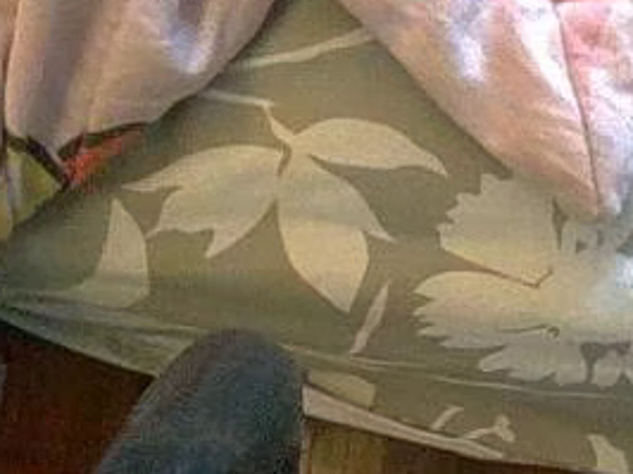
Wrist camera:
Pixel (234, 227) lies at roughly 28 cm from the camera.
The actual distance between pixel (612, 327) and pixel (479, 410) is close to 10 cm.
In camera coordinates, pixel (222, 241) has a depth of 29 cm.
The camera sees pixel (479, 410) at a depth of 37 cm.
